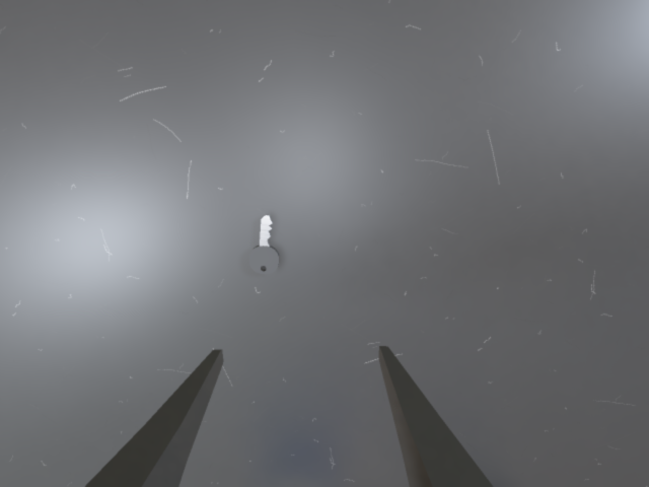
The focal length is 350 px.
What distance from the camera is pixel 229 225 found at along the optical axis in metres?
0.231

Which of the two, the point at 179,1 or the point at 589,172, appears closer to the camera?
the point at 179,1

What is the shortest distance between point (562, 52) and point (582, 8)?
0.077 ft

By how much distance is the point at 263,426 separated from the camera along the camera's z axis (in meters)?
0.277

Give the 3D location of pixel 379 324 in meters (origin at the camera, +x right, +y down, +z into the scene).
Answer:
(0.040, 0.058, 0.252)

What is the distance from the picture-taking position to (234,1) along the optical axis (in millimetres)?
195

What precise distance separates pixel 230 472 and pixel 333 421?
9.9 cm

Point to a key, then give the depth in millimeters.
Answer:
(265, 251), 233 millimeters

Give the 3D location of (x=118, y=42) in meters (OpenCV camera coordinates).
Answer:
(-0.119, -0.116, 0.201)

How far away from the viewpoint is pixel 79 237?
233 millimetres

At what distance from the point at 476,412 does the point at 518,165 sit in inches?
7.48

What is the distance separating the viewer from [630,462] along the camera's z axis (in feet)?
0.951

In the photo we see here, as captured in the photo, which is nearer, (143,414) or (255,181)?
(255,181)

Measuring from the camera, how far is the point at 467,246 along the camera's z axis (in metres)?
0.236

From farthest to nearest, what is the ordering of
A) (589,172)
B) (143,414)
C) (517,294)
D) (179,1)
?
(143,414) > (517,294) > (589,172) > (179,1)

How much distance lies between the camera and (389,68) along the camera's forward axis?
0.674 feet

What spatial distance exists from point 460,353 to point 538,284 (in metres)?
0.074

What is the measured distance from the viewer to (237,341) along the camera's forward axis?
0.255 m
